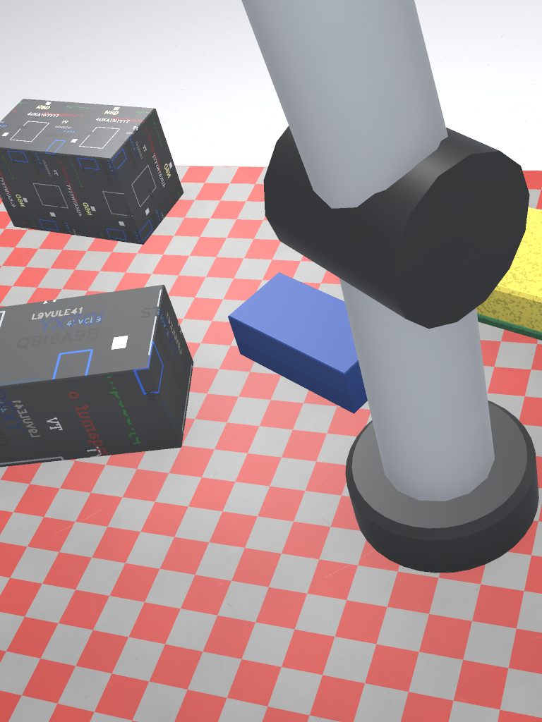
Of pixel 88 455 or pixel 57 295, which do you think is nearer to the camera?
pixel 88 455

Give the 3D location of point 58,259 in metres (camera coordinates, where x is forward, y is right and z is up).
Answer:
(0.801, -0.154, 0.073)

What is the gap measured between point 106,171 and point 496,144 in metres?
1.25

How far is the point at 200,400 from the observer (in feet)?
2.19

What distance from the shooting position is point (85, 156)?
2.460 ft

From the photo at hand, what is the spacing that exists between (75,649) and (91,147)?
0.35 meters

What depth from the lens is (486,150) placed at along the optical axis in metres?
0.40

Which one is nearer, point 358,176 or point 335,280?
point 358,176

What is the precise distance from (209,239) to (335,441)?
0.22 metres

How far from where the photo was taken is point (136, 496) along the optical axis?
2.042 feet

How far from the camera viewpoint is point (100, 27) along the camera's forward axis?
2.53 metres

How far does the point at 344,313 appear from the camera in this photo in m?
0.64

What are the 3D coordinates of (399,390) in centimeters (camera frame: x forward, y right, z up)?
(48.0, 5.6, -1.3)

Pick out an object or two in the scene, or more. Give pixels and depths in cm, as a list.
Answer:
- block (301, 339): 63.5 cm

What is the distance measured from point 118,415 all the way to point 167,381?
34 mm

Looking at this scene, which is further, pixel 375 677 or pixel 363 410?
pixel 363 410

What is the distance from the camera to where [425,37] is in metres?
2.18

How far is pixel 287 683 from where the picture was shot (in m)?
0.52
